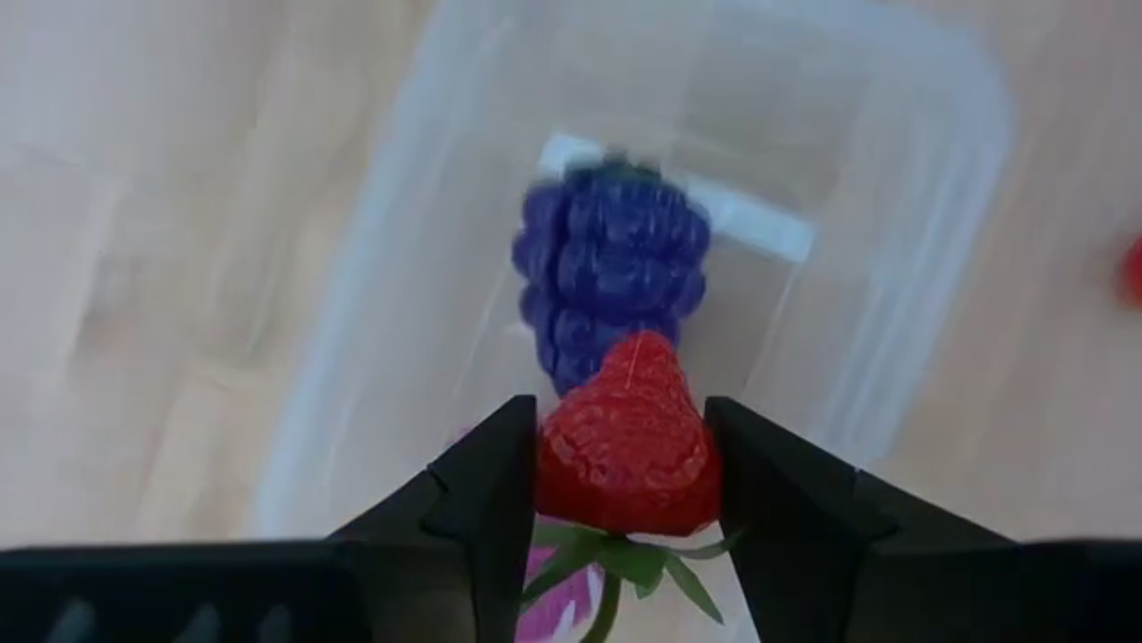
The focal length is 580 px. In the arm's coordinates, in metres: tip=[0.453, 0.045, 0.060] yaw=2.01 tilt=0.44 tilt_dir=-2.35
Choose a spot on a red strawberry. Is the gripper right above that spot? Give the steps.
Red strawberry: at (628, 443)
Going straight down, the gripper lands at: (628, 427)
Error right in the image ≈ 0.001 m
Error up in the image ≈ 0.000 m
Image right, in the arm's axes = (cos(yaw), sin(yaw)) = (cos(2.01), sin(2.01)) = (-0.425, 0.905)
Image up, in the arm's axes = (-sin(yaw), cos(yaw)) = (-0.905, -0.425)
Move = error right · image right + error up · image up = 0.001 · (-0.425, 0.905) + 0.000 · (-0.905, -0.425) = (0.000, 0.001) m
New position = tip + move = (0.453, 0.045) + (0.000, 0.001) = (0.453, 0.046) m
Distance to move = √(0.000² + 0.001²) = 0.001 m
Lined up (within 0.02 m)? 0.001 < 0.02, so yes
